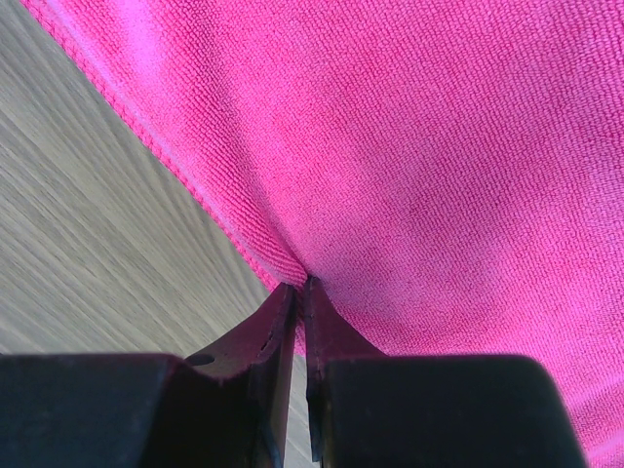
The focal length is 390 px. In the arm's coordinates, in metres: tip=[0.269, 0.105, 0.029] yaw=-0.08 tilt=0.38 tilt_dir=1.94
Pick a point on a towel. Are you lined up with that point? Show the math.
Towel: at (419, 146)
Where the gripper would land: (300, 286)
Error right in the image ≈ 0.037 m
Error up in the image ≈ 0.058 m
Image right, in the arm's axes = (cos(yaw), sin(yaw)) = (cos(-0.08), sin(-0.08)) = (0.997, -0.080)
Image up, in the arm's axes = (-sin(yaw), cos(yaw)) = (0.080, 0.997)
Move = error right · image right + error up · image up = 0.037 · (0.997, -0.080) + 0.058 · (0.080, 0.997) = (0.042, 0.055) m
Target = tip + move = (0.269, 0.105) + (0.042, 0.055) = (0.311, 0.160) m
Distance to move = √(0.042² + 0.055²) = 0.069 m
Lined up (within 0.02 m)? 0.069 ≥ 0.02, so no
